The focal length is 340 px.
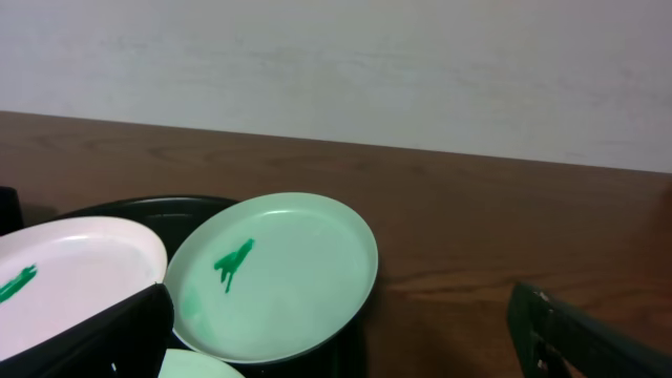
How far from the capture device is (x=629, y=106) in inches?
20.16

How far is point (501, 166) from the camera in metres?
0.556

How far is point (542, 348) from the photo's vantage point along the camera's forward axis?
0.081m

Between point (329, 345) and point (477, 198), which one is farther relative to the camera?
point (477, 198)

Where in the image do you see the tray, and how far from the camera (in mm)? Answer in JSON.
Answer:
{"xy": [148, 208], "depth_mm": 377}

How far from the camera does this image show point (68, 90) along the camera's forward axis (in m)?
0.618

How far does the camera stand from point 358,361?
0.256 m

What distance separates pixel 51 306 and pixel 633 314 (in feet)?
1.661

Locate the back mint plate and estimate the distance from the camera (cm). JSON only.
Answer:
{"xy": [275, 275], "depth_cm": 30.5}

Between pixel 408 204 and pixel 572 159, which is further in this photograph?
pixel 572 159

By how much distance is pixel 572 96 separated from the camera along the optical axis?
51.6 cm

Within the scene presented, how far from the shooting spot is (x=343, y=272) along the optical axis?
0.299 metres

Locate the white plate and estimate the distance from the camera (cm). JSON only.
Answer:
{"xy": [74, 275], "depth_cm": 31.0}

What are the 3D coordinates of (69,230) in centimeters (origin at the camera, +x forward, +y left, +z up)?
(33.4, 26.0, -4.2)

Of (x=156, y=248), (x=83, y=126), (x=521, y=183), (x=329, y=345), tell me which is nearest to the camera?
(x=329, y=345)

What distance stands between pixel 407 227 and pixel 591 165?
38.8cm

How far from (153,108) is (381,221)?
0.470 meters

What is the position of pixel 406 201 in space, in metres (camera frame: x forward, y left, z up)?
(0.454, -0.098, -0.018)

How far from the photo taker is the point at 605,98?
51.1 centimetres

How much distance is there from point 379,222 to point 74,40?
595 millimetres
